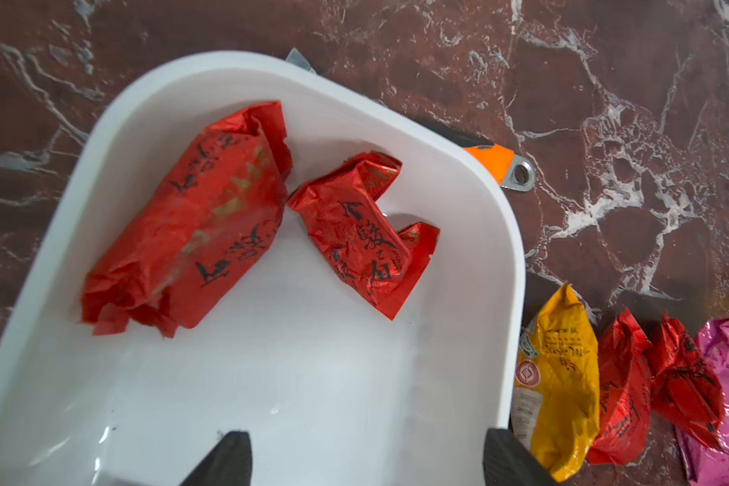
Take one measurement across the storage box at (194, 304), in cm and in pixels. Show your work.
Real span ≈ 16.8 cm
Opposite edges: (15, 304), (522, 304)
Span in the image = 522 − 15 = 507 px
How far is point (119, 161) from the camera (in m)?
0.10
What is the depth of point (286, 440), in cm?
16.8
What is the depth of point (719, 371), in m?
0.25
